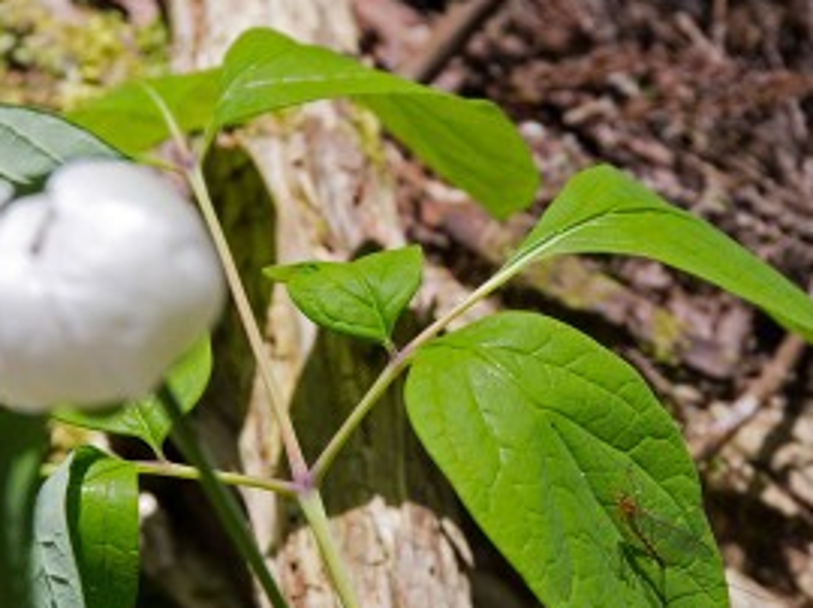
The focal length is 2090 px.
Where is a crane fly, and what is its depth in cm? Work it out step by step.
Position in the image: (654, 531)
Endpoints: (615, 504), (694, 558)
Apparent size = √((694 − 615)² + (558 − 504)²) = 96 px
Real size ≈ 1.9 cm
Depth = focal length × real size / apparent size = 2090 × 1.9 / 96 = 41.4 cm
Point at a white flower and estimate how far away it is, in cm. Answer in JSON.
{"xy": [82, 287], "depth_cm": 31.4}
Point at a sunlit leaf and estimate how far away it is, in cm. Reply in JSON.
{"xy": [576, 492], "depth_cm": 41.9}
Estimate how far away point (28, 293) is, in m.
0.315
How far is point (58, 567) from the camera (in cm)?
38.8
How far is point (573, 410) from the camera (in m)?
0.420
